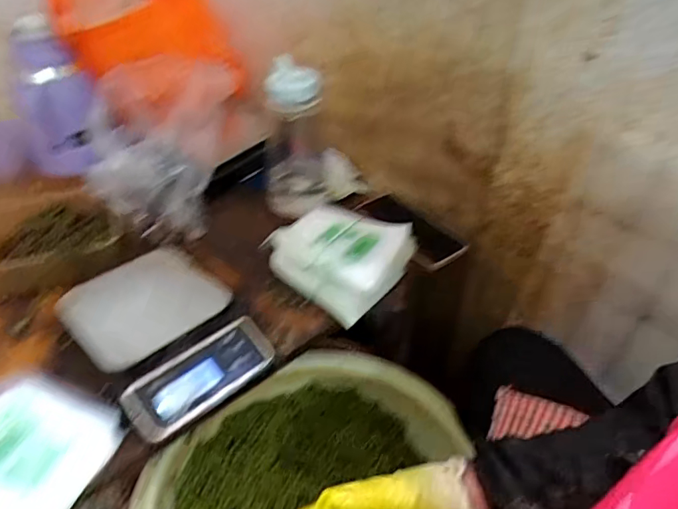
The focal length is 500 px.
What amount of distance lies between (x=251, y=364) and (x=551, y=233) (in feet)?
1.29

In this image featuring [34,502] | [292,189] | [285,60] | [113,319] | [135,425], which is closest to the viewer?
[34,502]

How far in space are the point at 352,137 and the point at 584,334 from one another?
16.47 inches

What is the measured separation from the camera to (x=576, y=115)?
0.53 m

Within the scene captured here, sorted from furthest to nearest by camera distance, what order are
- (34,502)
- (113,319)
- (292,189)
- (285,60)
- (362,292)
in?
(292,189), (285,60), (362,292), (113,319), (34,502)

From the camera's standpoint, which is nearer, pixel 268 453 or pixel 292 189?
pixel 268 453

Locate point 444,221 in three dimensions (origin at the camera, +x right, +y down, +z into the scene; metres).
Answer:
(0.159, -0.050, 0.749)

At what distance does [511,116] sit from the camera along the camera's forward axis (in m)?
0.60

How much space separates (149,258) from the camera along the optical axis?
0.59 m

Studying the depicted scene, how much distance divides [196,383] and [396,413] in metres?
0.29

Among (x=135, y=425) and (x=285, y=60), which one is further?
(x=285, y=60)

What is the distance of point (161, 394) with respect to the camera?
0.48 metres

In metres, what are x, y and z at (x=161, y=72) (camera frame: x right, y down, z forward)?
(-0.214, -0.219, 0.597)

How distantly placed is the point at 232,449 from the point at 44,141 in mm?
553

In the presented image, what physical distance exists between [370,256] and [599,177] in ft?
0.88

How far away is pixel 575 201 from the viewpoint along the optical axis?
576mm

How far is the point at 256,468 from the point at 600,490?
0.38 m

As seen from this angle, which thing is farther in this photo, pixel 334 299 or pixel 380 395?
pixel 380 395

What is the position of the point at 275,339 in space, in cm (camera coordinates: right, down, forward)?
(-7.1, 9.7, 56.1)

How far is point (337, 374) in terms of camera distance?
0.67 meters

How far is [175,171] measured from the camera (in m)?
0.67

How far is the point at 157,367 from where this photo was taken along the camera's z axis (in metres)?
0.50

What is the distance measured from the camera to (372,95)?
707 millimetres
